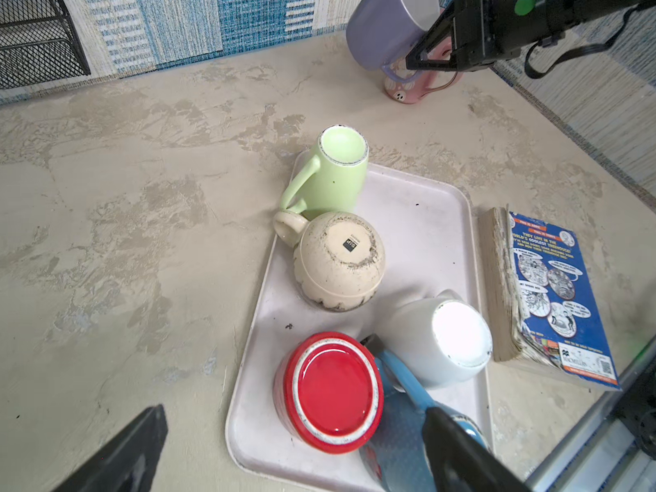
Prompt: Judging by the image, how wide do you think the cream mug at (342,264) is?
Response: About 3.6 inches.

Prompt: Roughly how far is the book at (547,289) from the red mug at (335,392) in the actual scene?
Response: ~12.5 inches

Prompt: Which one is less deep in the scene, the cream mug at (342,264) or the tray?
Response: It looks like the cream mug is nearer.

